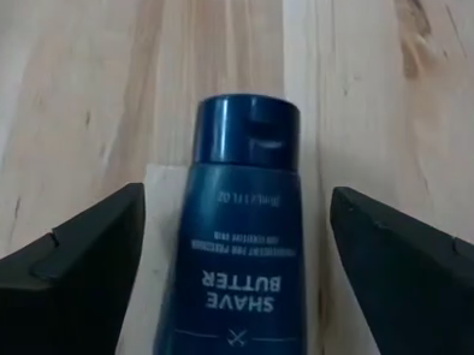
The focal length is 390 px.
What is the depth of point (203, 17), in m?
0.142
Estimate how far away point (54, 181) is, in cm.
11.8
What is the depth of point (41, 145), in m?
0.122
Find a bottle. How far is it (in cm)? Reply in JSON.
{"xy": [233, 305], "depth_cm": 8.7}
